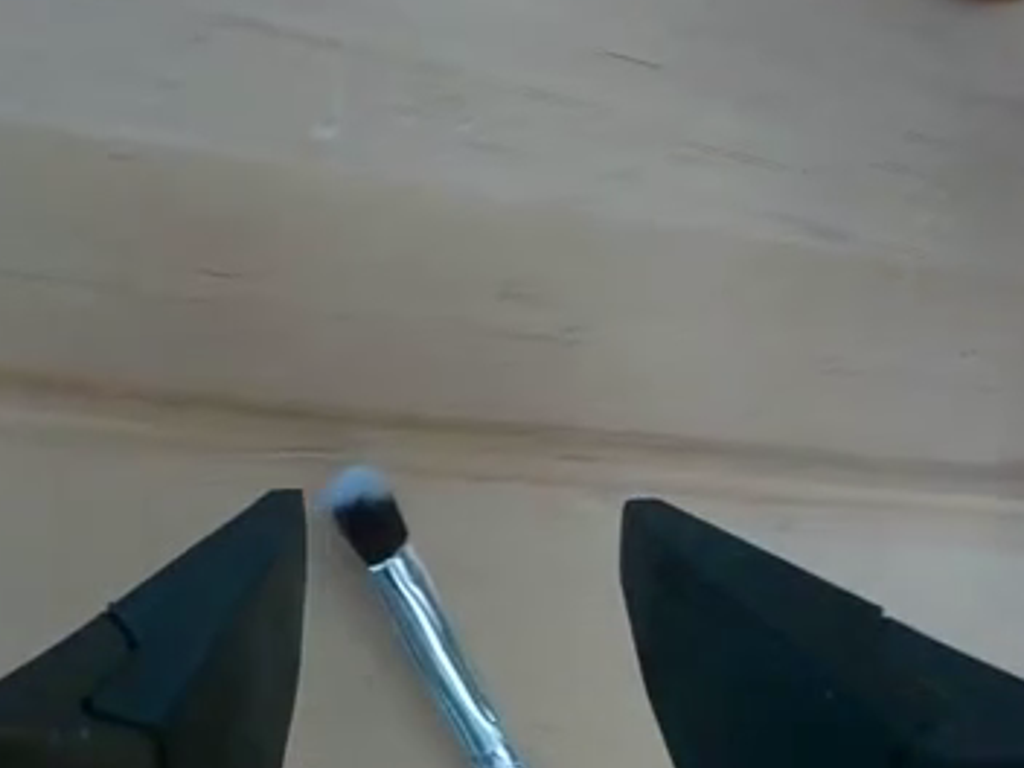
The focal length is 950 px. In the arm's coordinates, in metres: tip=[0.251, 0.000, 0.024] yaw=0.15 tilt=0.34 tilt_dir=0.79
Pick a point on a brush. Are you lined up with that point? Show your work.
Brush: at (426, 653)
Going straight down, the gripper lands at: (408, 482)
Error right in the image ≈ 0.002 m
Error up in the image ≈ -0.023 m
Image right, in the arm's axes = (cos(yaw), sin(yaw)) = (cos(0.15), sin(0.15)) = (0.989, 0.149)
Image up, in the arm's axes = (-sin(yaw), cos(yaw)) = (-0.149, 0.989)
Move = error right · image right + error up · image up = 0.002 · (0.989, 0.149) + (-0.023) · (-0.149, 0.989) = (0.005, -0.022) m
New position = tip + move = (0.251, 0.000) + (0.005, -0.022) = (0.256, -0.022) m
Distance to move = √(0.005² + (-0.022)²) = 0.023 m
Lined up (within 0.02 m)? 0.023 ≥ 0.02, so no
